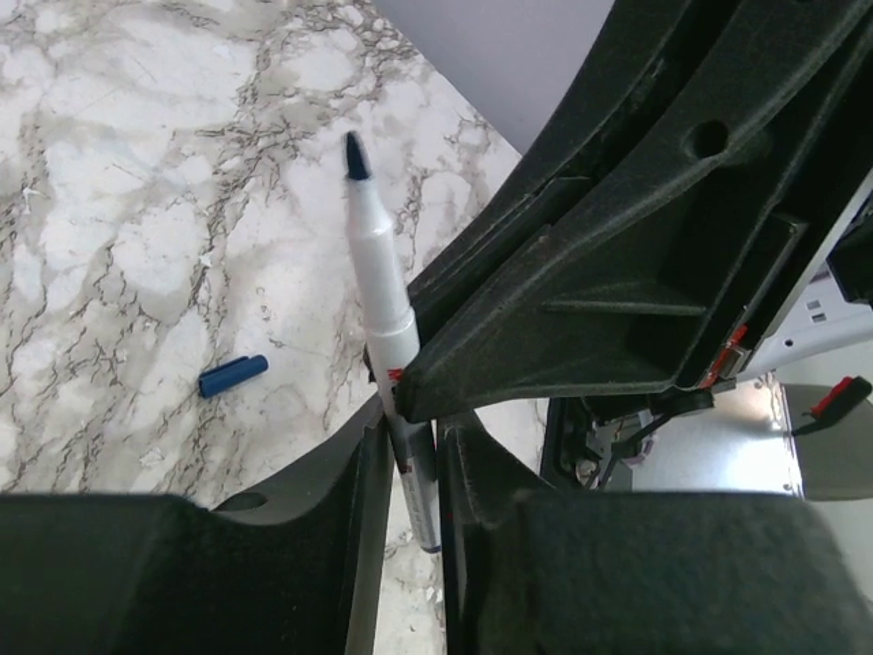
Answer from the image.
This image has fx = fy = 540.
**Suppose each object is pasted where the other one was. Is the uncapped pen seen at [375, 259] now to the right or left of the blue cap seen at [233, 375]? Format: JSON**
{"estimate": "left"}

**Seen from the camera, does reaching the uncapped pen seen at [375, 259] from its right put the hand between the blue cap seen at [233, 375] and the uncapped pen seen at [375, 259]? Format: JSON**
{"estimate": "no"}

